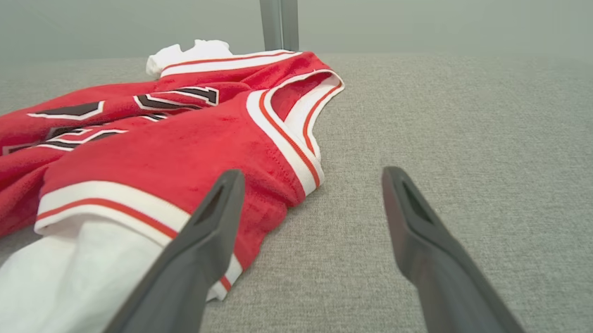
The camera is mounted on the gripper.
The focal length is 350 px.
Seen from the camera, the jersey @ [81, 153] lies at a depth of 0.176m.
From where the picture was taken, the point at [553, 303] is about 0.167m away.
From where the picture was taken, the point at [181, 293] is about 0.069m away.
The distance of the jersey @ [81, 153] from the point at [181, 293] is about 0.141m.
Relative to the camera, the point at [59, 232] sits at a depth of 0.167m.
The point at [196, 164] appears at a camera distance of 0.176m.
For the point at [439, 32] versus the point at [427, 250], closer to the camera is the point at [427, 250].
